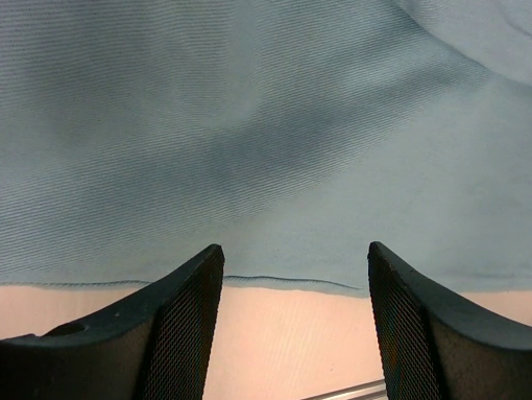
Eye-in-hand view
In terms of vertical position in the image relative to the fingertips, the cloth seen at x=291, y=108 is further up.
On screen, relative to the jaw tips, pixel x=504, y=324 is lower.
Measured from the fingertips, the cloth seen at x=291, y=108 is 0.088m away.
